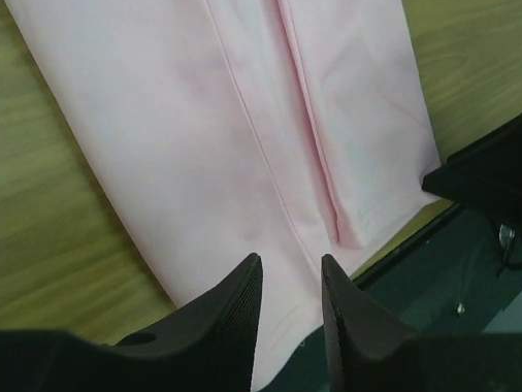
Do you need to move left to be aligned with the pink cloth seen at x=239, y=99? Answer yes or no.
yes

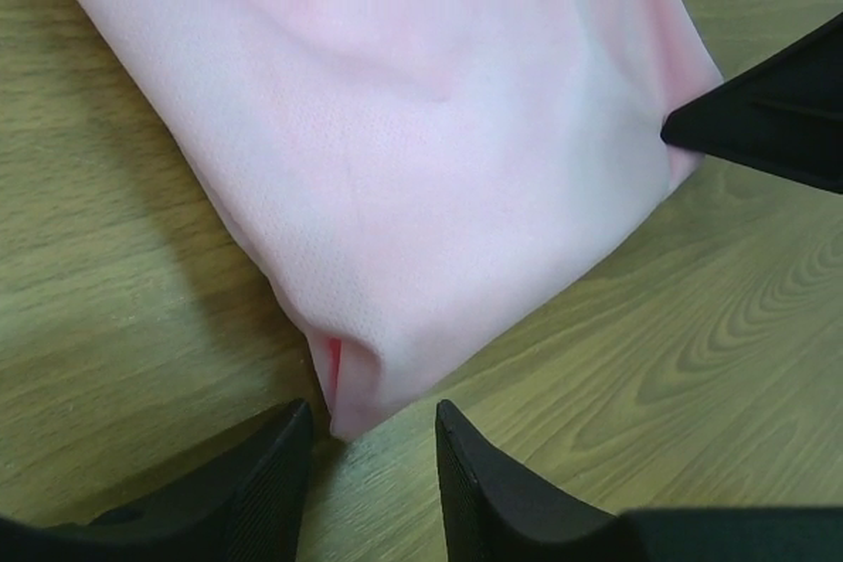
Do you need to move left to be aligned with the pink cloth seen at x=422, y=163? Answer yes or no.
no

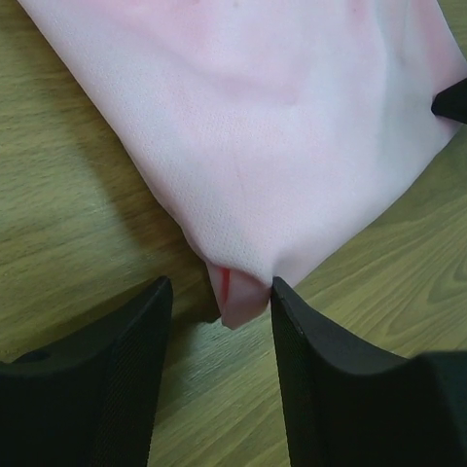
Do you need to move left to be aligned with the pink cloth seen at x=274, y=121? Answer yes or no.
no

